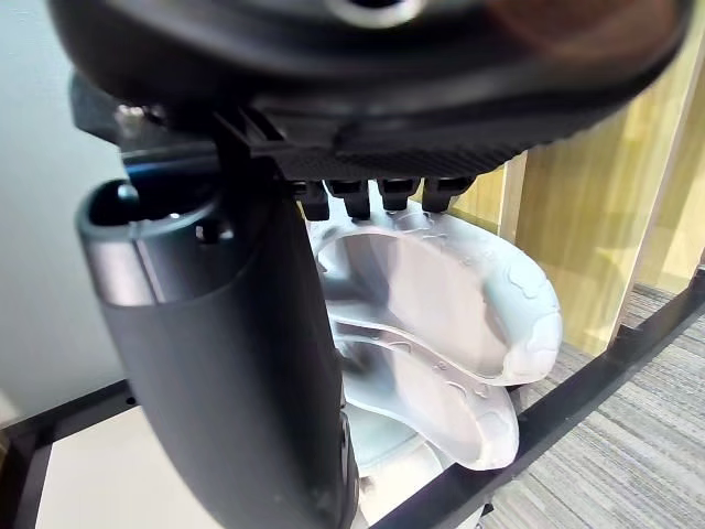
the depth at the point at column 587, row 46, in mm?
40 millimetres.
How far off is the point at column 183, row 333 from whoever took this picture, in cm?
Estimated at 5.2 centimetres.
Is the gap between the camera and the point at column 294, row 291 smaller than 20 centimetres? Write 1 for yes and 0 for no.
1
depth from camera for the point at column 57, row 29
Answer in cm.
Around 4.0 centimetres.
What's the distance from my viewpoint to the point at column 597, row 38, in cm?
Depth: 3.9 centimetres.
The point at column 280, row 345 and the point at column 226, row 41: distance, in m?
Approximately 0.047 metres.
